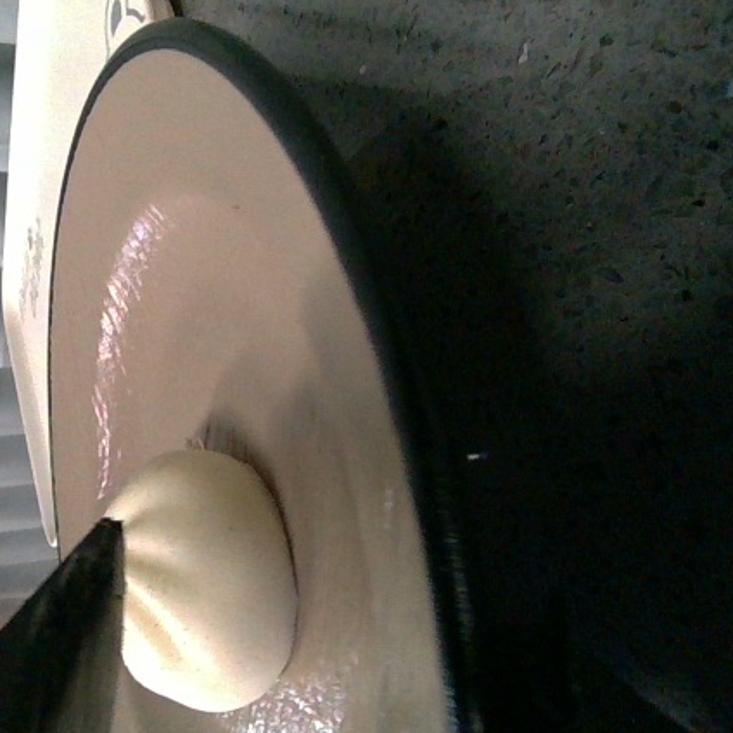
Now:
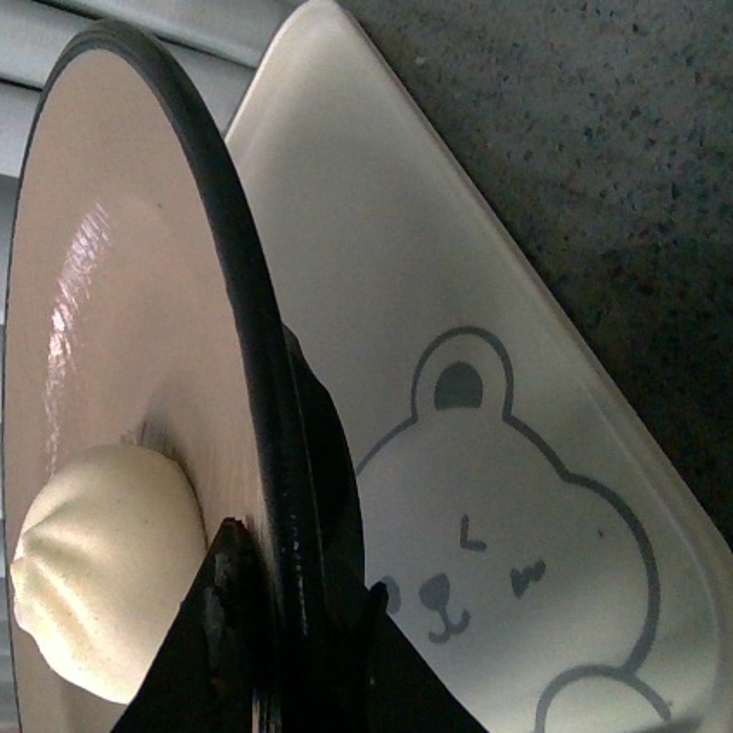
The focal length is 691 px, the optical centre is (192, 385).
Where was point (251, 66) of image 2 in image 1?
out of view
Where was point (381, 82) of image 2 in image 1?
out of view
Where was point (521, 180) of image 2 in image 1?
out of view
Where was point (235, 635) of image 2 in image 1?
on the gripper
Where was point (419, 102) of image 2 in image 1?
out of view
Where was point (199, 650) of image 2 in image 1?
on the gripper
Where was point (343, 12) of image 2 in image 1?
out of view
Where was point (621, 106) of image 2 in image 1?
out of view
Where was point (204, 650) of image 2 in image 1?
on the gripper
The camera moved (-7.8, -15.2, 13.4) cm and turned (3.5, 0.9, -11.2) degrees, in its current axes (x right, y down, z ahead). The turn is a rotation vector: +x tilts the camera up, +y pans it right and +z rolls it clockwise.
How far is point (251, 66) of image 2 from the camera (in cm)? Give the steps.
Match in image 1: out of view, so can't triangulate
Depth by eye ≈ 32.2 cm
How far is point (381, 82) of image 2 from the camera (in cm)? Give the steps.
Match in image 1: out of view, so can't triangulate
Depth by eye ≈ 21.2 cm
